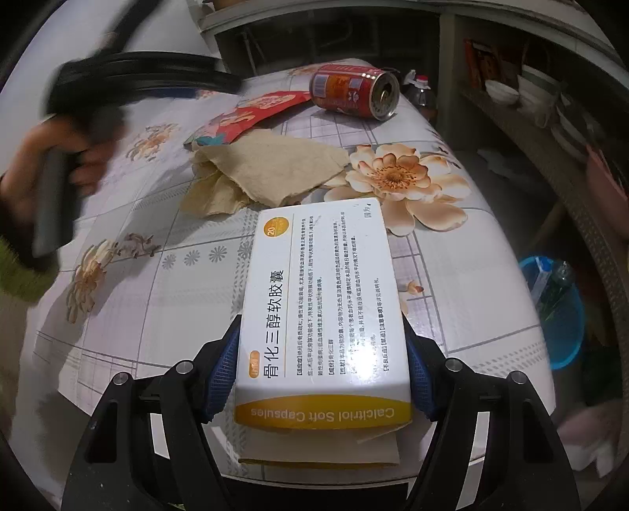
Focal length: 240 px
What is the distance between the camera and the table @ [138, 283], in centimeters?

16.1

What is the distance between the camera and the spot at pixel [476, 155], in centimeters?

86.3

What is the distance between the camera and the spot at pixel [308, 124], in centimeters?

25.2

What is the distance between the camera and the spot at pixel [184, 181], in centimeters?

23.1

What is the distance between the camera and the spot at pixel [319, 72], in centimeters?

22.0

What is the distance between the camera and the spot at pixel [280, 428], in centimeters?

7.2

